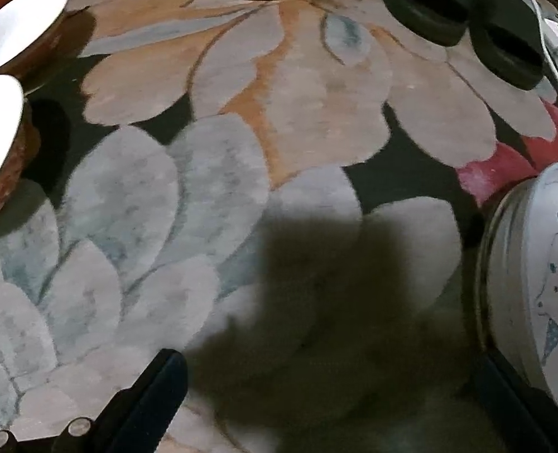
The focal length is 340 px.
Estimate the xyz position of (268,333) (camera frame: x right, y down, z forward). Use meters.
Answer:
(-0.007, 0.058, 0.180)

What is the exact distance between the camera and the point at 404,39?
276 mm

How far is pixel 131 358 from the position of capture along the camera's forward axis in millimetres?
168

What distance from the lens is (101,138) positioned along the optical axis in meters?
0.208

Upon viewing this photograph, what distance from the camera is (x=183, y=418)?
6.29 inches

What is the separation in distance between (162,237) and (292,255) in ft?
0.251

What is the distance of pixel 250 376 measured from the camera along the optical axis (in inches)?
6.77

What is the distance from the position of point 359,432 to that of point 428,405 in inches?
1.85

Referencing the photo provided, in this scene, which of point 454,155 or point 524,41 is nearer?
point 454,155

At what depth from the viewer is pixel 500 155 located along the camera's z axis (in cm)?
24.5

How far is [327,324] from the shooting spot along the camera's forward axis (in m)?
0.185

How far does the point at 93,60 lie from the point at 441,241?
303mm

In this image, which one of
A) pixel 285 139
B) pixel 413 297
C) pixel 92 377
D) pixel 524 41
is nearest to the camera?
pixel 92 377

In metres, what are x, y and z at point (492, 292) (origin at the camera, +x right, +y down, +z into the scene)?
(0.120, 0.037, 0.165)

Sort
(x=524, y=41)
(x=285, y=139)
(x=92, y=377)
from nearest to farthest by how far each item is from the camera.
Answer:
(x=92, y=377) < (x=285, y=139) < (x=524, y=41)

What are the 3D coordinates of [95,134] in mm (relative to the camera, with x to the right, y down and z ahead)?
(-129, -65, 209)

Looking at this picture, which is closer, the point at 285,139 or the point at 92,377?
the point at 92,377

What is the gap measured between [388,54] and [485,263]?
198 mm

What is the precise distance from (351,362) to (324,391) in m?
0.023

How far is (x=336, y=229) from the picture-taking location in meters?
0.204

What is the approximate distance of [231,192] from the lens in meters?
0.205

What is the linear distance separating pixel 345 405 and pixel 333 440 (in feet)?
0.071

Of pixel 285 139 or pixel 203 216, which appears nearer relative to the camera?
pixel 203 216
